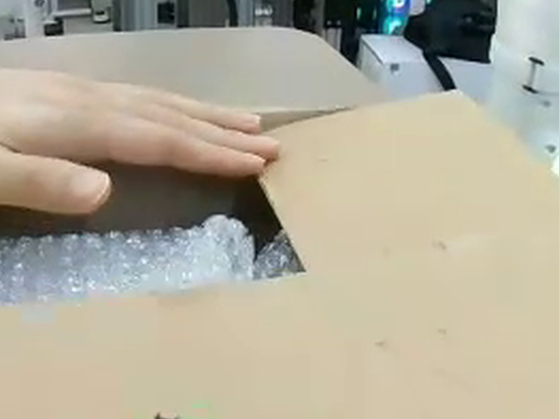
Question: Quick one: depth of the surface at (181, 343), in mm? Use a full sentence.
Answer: The camera is separated from the surface at (181, 343) by 205 millimetres.

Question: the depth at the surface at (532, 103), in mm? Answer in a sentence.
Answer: The camera's distance to the surface at (532, 103) comes out to 712 millimetres.

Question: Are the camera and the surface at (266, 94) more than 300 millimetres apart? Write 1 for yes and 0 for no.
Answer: 1

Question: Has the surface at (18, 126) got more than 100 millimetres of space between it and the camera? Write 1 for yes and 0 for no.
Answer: 1

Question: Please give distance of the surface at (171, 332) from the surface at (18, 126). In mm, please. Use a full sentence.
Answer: The 3D distance between the surface at (171, 332) and the surface at (18, 126) comes to 125 millimetres.

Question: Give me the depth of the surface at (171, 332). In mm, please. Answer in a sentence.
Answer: The camera's distance to the surface at (171, 332) comes out to 208 millimetres.

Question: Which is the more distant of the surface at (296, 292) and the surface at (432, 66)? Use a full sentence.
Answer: Depth comparison of the surface at (296, 292) and the surface at (432, 66): the farther is the surface at (432, 66).

